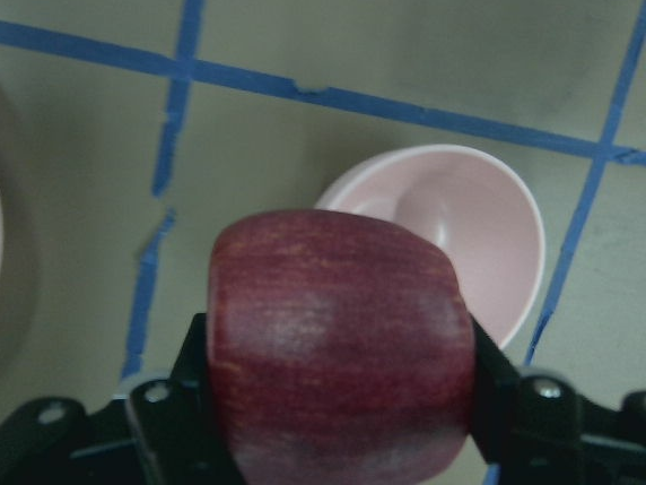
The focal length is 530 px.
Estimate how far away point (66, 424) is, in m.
0.099
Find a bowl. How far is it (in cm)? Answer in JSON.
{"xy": [451, 193], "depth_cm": 27.9}
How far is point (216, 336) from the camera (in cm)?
12.6
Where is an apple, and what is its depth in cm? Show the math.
Position in the image: (341, 344)
Opposite edges: (207, 347), (473, 347)
Size in pixels = 473 - 207 = 266 px
Actual size: about 6.4 cm
Depth = focal length * actual size / size in pixels = 530 * 6.4 / 266 = 12.8 cm
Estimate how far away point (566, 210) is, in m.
0.316
